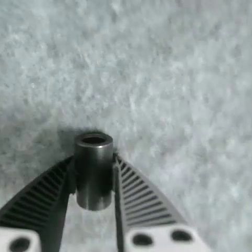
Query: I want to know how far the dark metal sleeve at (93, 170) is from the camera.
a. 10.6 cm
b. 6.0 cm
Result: a. 10.6 cm
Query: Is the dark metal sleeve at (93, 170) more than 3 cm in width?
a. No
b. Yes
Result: a. No
